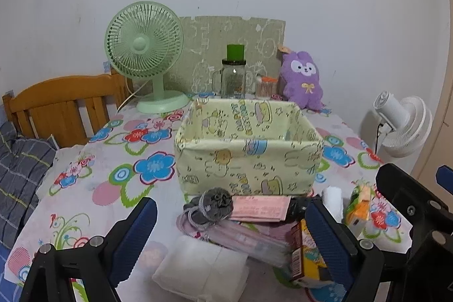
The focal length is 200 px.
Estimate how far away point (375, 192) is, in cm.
29.6
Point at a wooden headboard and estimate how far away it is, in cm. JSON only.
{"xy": [62, 122], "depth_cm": 71.9}
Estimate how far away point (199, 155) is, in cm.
25.0
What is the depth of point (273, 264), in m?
0.197
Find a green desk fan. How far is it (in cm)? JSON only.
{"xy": [144, 36], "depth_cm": 41.2}
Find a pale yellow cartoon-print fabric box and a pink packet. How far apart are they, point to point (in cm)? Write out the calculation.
Pale yellow cartoon-print fabric box: at (240, 146), depth ≈ 24.6 cm
Pink packet: at (258, 207), depth ≈ 25.1 cm
Offset in the image plane ≈ 8.2 cm
Depth offset = 25.1 - 24.6 = 0.5 cm
Distance = √(offset in the image plane² + depth offset²) = √(8.2² + 0.5²) = 8.2 cm
